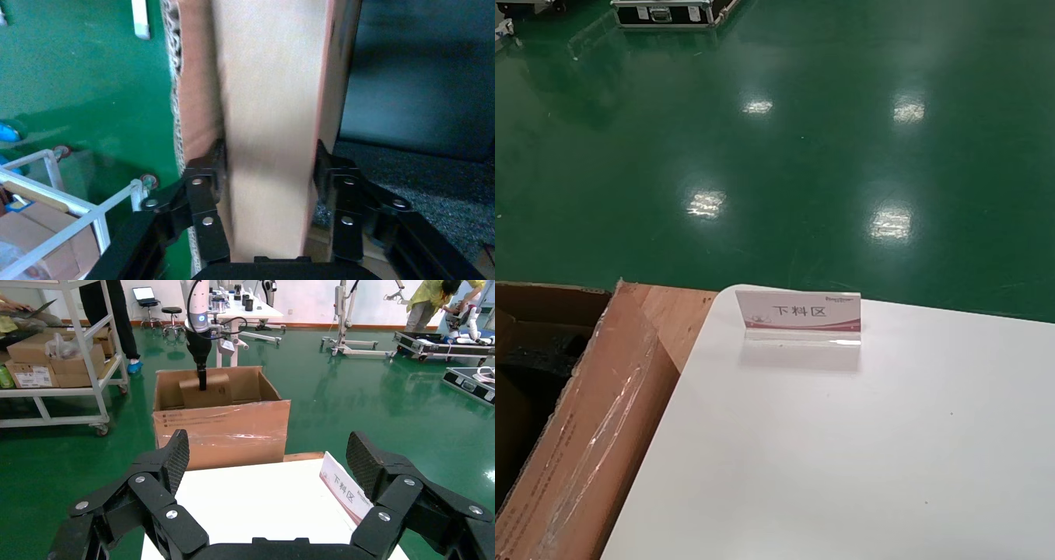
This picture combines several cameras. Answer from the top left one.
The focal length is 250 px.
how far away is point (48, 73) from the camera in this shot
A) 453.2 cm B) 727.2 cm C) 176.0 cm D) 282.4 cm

C

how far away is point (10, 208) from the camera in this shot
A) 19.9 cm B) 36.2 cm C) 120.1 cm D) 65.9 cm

C

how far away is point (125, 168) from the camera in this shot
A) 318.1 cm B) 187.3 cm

B

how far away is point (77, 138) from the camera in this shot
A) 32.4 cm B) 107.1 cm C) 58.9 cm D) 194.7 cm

D

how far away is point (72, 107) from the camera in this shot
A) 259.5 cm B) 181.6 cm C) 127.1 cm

B

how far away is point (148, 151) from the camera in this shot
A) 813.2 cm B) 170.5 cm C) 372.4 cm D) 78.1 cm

B

